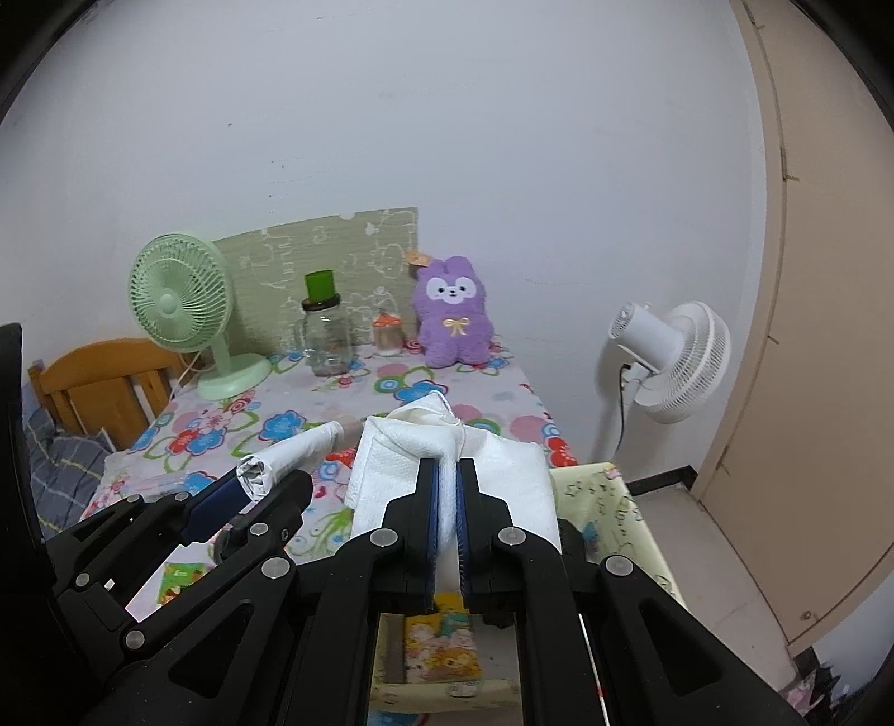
I'm trying to figure out the layout here. Is the green desk fan seen at (185, 307) on the left or the right of the small jar in the photo?
Left.
Work out the camera-relative left/right, up/down and forward/back move that takes the small jar seen at (387, 333) to the spot where the white floor fan seen at (676, 358) is.
Right by 59.7cm / down by 4.3cm / back by 4.6cm.
Is the green lid to the left or right of the yellow fabric bin seen at (609, 503) in the image?
Left.
Is the purple plush bunny a place that the folded white towel seen at (403, 464) reaches by moving closer to the camera or farther from the camera?
Farther.
Is the purple plush bunny on the right-hand or left-hand side of the green desk fan seen at (185, 307) in this picture?
Right.
The green lid is the target. Does the yellow fabric bin seen at (609, 503) need to go farther from the camera or closer to it to reach it? Answer with one word.
Farther.
Which side of the image would the white floor fan seen at (676, 358) move toward on its way to the folded white towel seen at (403, 464), the left or the right?
Left.
In image coordinates, must the white floor fan seen at (676, 358) move up or down to reach the yellow fabric bin seen at (609, 503)?
Down.
